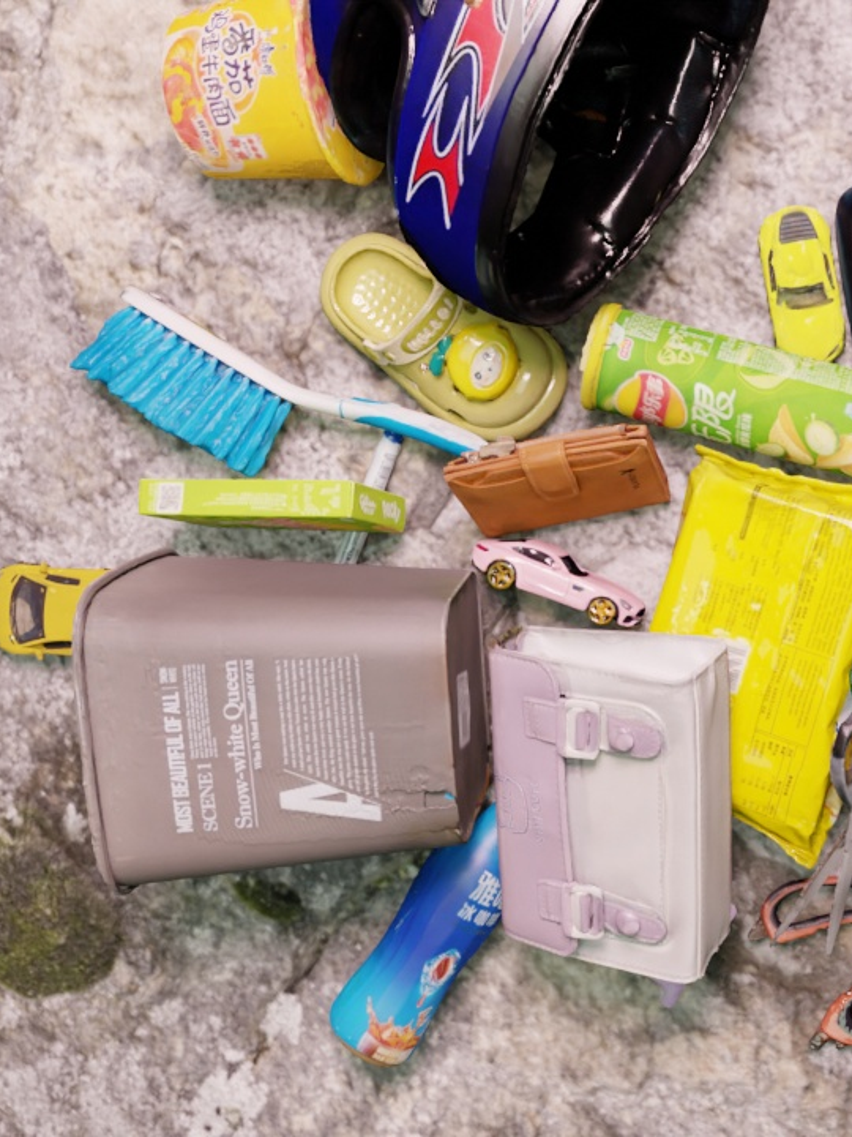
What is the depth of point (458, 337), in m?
0.920
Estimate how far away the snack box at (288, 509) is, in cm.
96.6
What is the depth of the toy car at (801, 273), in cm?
94.4
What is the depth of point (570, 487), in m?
0.921
